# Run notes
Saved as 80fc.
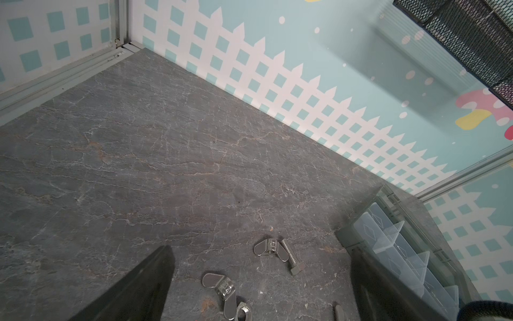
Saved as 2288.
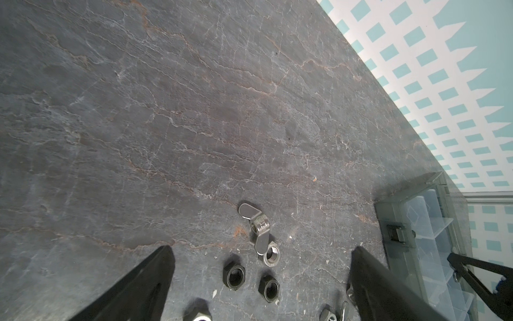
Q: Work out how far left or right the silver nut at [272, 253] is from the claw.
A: Right: 1.6 centimetres
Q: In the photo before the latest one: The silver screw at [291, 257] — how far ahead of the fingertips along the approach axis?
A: Approx. 12.7 centimetres
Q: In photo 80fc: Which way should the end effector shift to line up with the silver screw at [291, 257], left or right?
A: Right
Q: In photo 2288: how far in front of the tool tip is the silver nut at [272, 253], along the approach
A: Approx. 8.4 centimetres
